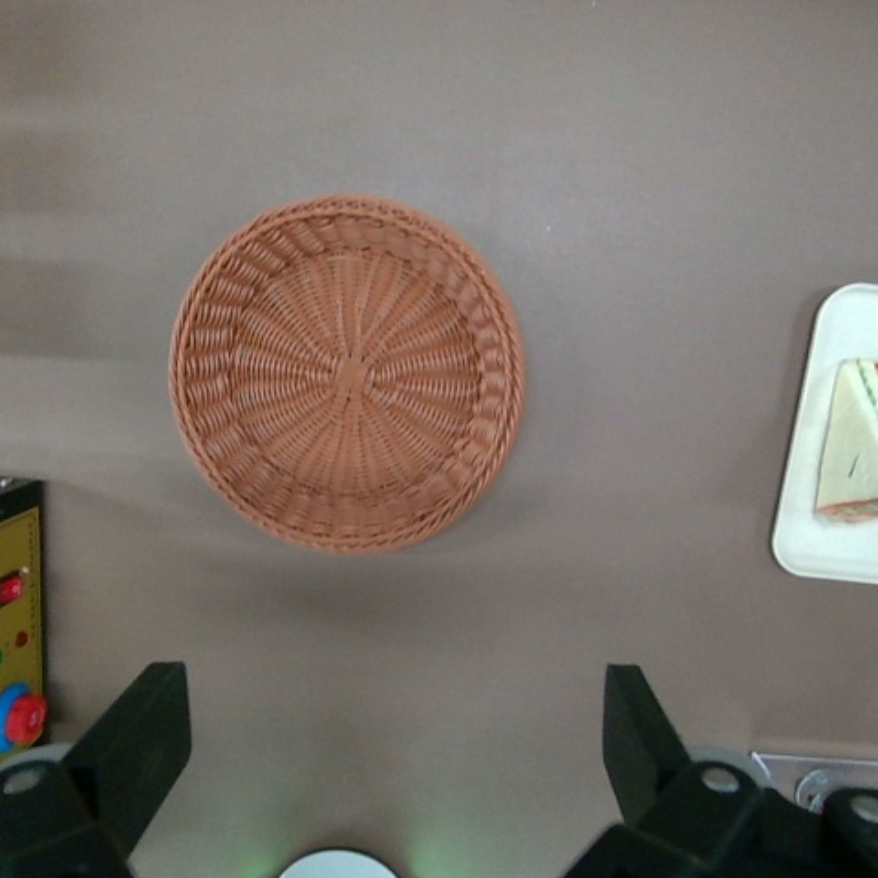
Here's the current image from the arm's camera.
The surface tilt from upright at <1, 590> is 0°.
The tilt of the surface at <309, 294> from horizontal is 2°.
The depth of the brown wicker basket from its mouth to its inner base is 47 mm.
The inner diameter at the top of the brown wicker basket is 276 mm.
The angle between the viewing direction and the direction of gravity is 9°.
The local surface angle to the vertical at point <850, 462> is 2°.
